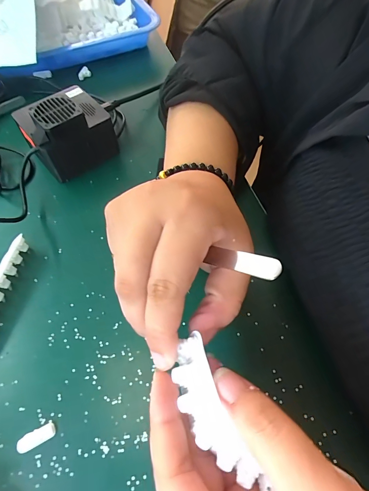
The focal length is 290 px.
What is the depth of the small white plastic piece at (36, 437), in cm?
19.1
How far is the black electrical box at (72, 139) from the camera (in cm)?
30.2
